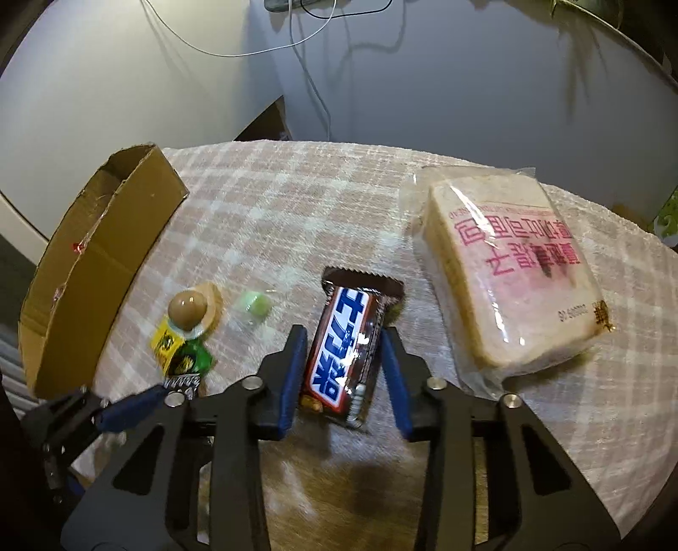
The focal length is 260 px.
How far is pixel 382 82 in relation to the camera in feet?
1.572

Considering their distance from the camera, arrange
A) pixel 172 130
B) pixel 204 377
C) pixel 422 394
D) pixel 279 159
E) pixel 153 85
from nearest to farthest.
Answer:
pixel 422 394
pixel 204 377
pixel 279 159
pixel 153 85
pixel 172 130

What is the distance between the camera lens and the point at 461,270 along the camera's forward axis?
0.102m

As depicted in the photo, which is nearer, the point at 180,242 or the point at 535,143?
the point at 180,242

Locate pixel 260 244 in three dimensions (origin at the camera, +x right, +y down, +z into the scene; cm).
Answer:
(-5.4, -1.5, 17.0)

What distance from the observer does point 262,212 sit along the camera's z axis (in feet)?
0.606

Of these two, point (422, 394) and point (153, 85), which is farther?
point (153, 85)

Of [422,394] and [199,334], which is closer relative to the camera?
[422,394]

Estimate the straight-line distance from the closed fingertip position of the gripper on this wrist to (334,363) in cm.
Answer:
2.5

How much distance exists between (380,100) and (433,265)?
555 millimetres

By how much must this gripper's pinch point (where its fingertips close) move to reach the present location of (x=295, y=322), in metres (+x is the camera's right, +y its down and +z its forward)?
(-0.026, -0.006, 0.010)

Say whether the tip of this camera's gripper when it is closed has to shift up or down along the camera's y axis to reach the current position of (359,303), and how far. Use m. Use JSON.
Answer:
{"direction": "up", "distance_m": 0.020}

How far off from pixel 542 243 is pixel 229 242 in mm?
194

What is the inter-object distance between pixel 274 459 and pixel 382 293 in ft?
0.337

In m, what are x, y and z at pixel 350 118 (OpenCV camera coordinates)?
(0.027, -0.389, 0.601)

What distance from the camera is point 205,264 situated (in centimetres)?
17.1

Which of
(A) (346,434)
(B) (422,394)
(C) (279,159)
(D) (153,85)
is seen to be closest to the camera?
(B) (422,394)

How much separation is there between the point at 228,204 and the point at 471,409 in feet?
0.689

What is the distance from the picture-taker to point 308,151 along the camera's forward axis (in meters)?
0.212

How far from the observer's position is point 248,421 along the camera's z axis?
6.1 cm

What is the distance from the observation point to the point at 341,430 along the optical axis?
0.108 meters

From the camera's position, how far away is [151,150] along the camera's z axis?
166 mm

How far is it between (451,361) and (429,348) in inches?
0.52

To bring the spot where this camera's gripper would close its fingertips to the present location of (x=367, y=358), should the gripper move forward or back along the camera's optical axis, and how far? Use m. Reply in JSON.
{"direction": "back", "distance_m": 0.023}

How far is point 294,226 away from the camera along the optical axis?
0.563 feet

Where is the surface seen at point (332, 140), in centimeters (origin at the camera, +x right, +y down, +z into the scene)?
(-2.3, -36.8, 69.1)

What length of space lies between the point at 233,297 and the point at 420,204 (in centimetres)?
13.4
